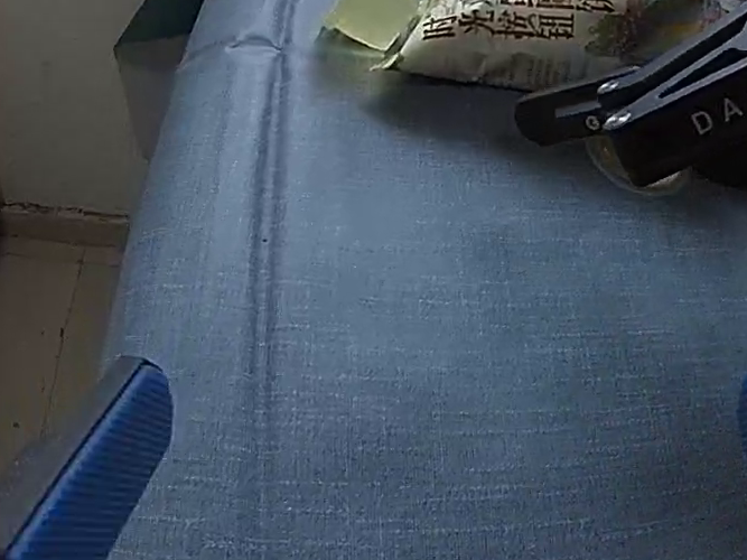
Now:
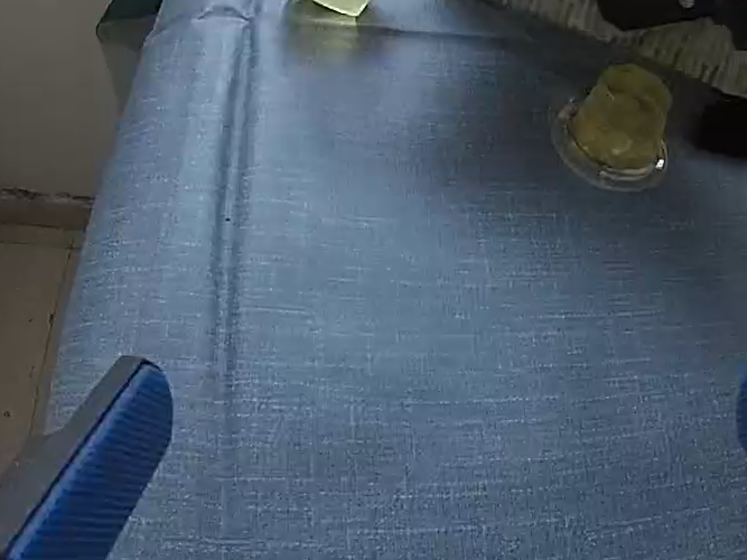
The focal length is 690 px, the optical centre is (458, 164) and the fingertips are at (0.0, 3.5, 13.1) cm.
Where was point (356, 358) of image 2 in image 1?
[388, 372]
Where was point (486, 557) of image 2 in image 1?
[507, 555]
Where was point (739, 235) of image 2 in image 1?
[743, 261]
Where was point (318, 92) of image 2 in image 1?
[348, 122]
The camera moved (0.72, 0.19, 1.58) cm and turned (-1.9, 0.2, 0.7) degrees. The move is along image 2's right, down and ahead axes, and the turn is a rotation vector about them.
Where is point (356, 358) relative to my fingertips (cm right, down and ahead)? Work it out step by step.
Match in image 1: (388, 372)
Lens distortion: small
Without the rotation = (388, 372) rotated by (1.9, -0.2, -0.7) degrees = (389, 348)
Disparity in x = 389 - 356 = 33 px
Pixels from centre = 389 - 458 = -69 px
Depth = (focal length * move right - pixels from centre * move ahead) / disparity = (690 * 0.72 - (-69) * 1.58) / 33 = (496.8 - (-109.02)) / 33 = 605.82 / 33 = 18.4 cm
Right of the camera ~ -2.8 cm
Down from the camera ~ 5.4 cm
Offset = (right, down, depth) - fingertips = (-2.8, 5.4, 18.4) - (0.0, 3.5, 13.1) = (-2.8, 1.9, 5.3) cm
Would the fingertips close on that exact spot? no
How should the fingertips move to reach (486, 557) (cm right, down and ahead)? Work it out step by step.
Match in image 1: (507, 555)
Lens distortion: too large to triangulate
Depth ~ 15.5 cm
Right of the camera ~ 0.7 cm
Down from the camera ~ 10.0 cm
Offset = (right, down, depth) - fingertips = (0.7, 10.0, 15.5) - (0.0, 3.5, 13.1) = (0.7, 6.5, 2.4) cm
Would the fingertips close on that exact spot? no
